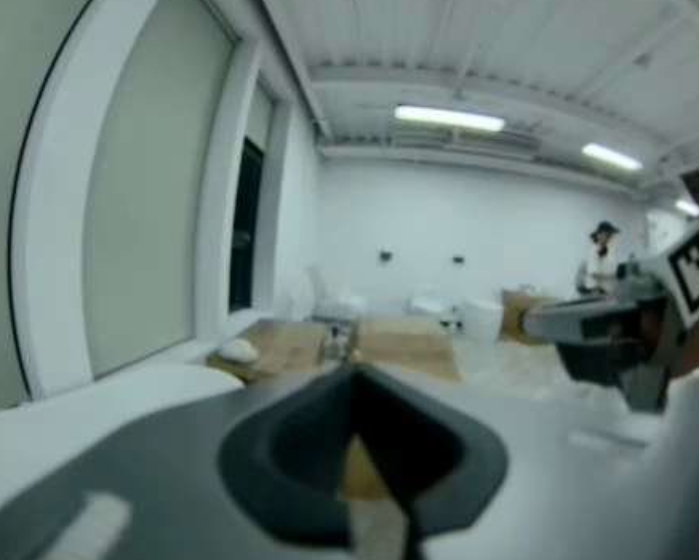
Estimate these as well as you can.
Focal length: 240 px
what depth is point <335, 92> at 7.4 feet.
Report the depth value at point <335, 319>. 7.6 feet.
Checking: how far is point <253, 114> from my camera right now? 5.7 feet.
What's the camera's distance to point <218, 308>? 4.6 feet.
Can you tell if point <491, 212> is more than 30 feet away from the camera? No.
